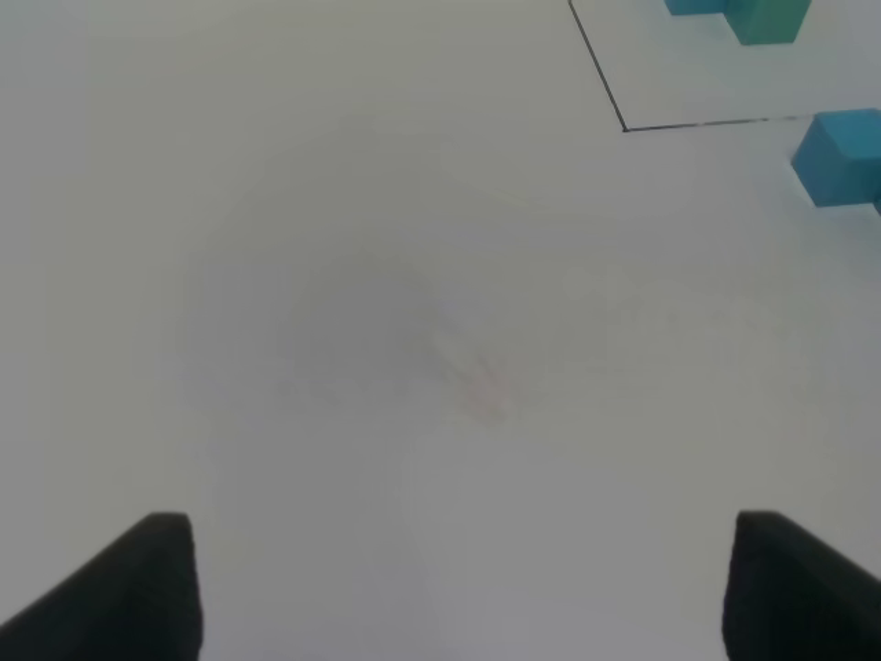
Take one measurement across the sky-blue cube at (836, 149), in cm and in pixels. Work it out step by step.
Actual size: about 5.5 cm
Edge pixels: (836, 112), (836, 205)
Size in pixels = 205 - 112 = 93 px
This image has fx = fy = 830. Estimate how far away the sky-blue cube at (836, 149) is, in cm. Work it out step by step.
Depth = focal length * actual size / size in pixels = 830 * 5.5 / 93 = 49.1 cm
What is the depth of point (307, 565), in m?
0.35
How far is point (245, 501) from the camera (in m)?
0.36
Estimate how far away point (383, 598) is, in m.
0.34
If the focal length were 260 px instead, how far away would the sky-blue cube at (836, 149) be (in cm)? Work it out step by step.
Depth = focal length * actual size / size in pixels = 260 * 5.5 / 93 = 15.4 cm
